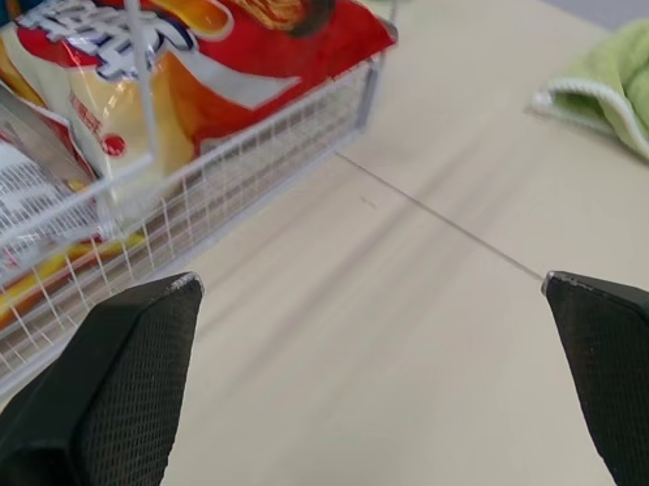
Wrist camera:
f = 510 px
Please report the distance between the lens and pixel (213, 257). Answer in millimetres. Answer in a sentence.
Relative to the camera, pixel (213, 257) sits at a depth of 291 mm.

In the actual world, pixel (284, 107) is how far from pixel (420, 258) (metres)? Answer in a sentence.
The distance of pixel (284, 107) from pixel (420, 258) is about 0.119 m.

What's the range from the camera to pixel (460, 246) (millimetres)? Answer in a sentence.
Looking through the camera, pixel (460, 246) is about 316 mm away.

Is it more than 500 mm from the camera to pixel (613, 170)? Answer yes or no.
no

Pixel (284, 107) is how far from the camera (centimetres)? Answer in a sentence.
The depth of pixel (284, 107) is 28.8 cm.

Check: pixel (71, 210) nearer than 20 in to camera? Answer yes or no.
yes

